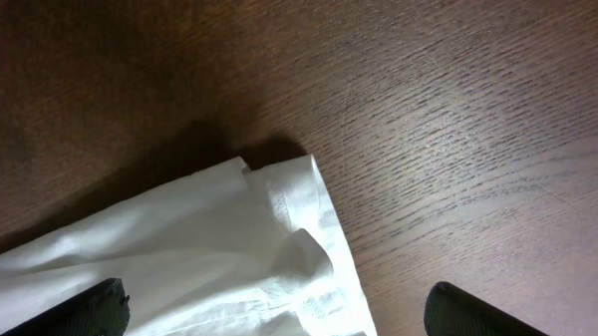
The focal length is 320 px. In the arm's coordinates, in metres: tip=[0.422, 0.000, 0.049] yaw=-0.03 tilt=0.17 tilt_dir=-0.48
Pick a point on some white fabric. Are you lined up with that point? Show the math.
White fabric: pixel (222, 245)
Spot straight below the gripper: (259, 206)
Gap right in the image ≈ -0.016 m
Gap up in the image ≈ -0.020 m
Image right, in the arm's axes = (cos(yaw), sin(yaw)) = (cos(-0.03), sin(-0.03)) = (1.000, -0.030)
Image up, in the arm's axes = (-sin(yaw), cos(yaw)) = (0.030, 1.000)
Move = gap right × image right + gap up × image up = -0.016 × (1.000, -0.030) + (-0.020) × (0.030, 1.000) = (-0.017, -0.020) m
Target = tip + move = (0.422, 0.000) + (-0.017, -0.020) = (0.405, -0.020) m
Length of the move = √((-0.017)² + (-0.020)²) = 0.026 m
Lined up (within 0.02 m)? 0.026 ≥ 0.02, so no
